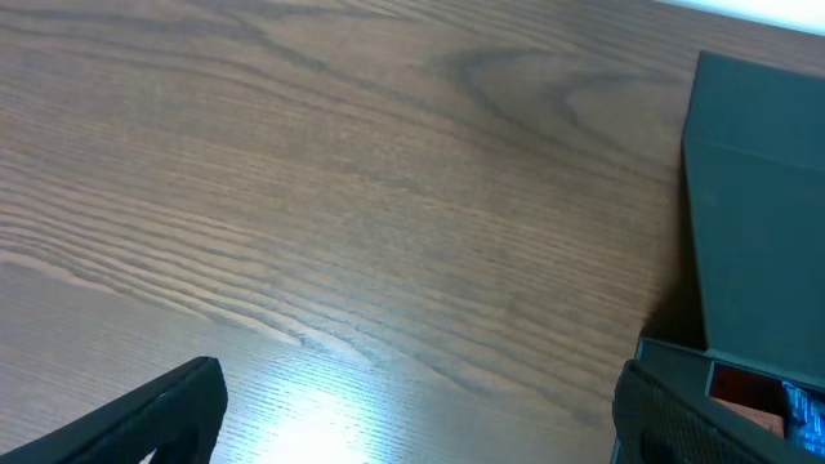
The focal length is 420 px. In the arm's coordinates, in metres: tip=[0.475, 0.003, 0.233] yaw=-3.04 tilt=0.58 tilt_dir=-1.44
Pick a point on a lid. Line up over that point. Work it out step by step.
Lid: pixel (754, 128)
Where the gripper would land: (418, 313)
Offset right in the picture ~ 0.274 m
Offset up in the picture ~ 0.152 m
Picture right, in the arm's axes = (cos(yaw), sin(yaw)) = (cos(-3.04), sin(-3.04)) = (-0.995, -0.101)
Picture up, in the arm's axes = (-sin(yaw), cos(yaw)) = (0.101, -0.995)
Move = offset right * picture right + offset up * picture up = 0.274 * (-0.995, -0.101) + 0.152 * (0.101, -0.995) = (-0.257, -0.179) m
Goal = tip + move = (0.475, 0.003) + (-0.257, -0.179) = (0.218, -0.176) m
Length of the move = sqrt((-0.257)**2 + (-0.179)**2) = 0.313 m
Lined up already (within 0.02 m)? 0.313 >= 0.02, so no
